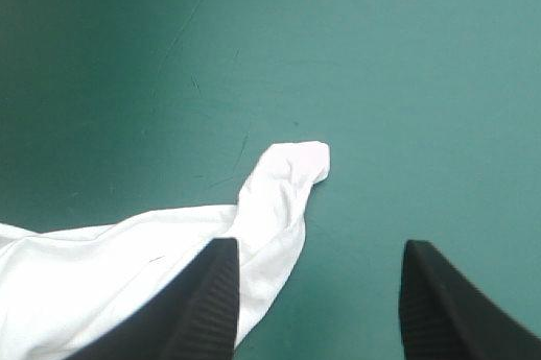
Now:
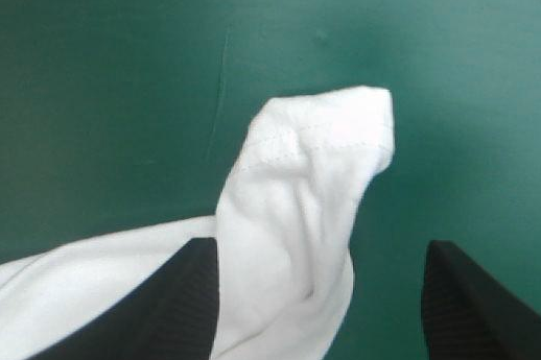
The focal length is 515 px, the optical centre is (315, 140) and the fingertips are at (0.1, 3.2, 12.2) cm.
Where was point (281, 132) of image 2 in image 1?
[277, 158]
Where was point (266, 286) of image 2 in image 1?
[265, 232]
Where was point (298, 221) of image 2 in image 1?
[281, 198]
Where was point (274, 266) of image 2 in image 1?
[267, 221]
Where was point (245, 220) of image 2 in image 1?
[255, 198]
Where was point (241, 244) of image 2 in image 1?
[252, 210]
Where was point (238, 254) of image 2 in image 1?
[249, 214]
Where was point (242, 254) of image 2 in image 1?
[251, 214]
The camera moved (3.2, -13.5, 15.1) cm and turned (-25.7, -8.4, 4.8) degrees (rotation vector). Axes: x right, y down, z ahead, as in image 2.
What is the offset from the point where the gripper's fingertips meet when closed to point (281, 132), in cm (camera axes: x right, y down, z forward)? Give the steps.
In image 1: (277, 158)
Lens distortion: small
With the camera's turn undone = (277, 158) rotated by (25.7, 8.4, -4.8) degrees = (345, -86)
Disparity in y = -86 - 132 = -218 px
Pixels from centre = -86 - 140 = -226 px
Depth = (focal length · move down - pixels from centre · move ahead) / disparity = (515 · (-13.5) - (-226) · 15.1) / (-218) = (-6952.5 - (-3412.6)) / (-218) = -3539.9 / (-218) = 16.2 cm
Right of the camera = (x - centre x) · depth / focal length = (281 - 315) · 16.2 / 515 = -1.1 cm
Down from the camera = (y - centre y) · depth / focal length = (132 - 140) · 16.2 / 515 = -0.3 cm
Offset = (right, down, depth) - fingertips = (-1.1, -0.3, 16.2) - (0.1, 3.2, 12.2) = (-1.2, -3.5, 4.0) cm
Between the fingers? no
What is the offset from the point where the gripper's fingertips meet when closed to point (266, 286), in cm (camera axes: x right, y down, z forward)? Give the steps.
In image 1: (265, 232)
Lens distortion: small
With the camera's turn undone = (265, 232) rotated by (25.7, 8.4, -4.8) degrees = (340, -3)
Disparity in y = -3 - 286 = -289 px
Pixels from centre = -3 - 140 = -143 px
Depth = (focal length · move down - pixels from centre · move ahead) / disparity = (515 · (-13.5) - (-143) · 15.1) / (-289) = (-6952.5 - (-2159.3)) / (-289) = -4793.2 / (-289) = 16.6 cm
Right of the camera = (x - centre x) · depth / focal length = (266 - 315) · 16.6 / 515 = -1.6 cm
Down from the camera = (y - centre y) · depth / focal length = (286 - 140) · 16.6 / 515 = 4.7 cm
Offset = (right, down, depth) - fingertips = (-1.6, 4.7, 16.6) - (0.1, 3.2, 12.2) = (-1.7, 1.5, 4.4) cm
Between the fingers? no
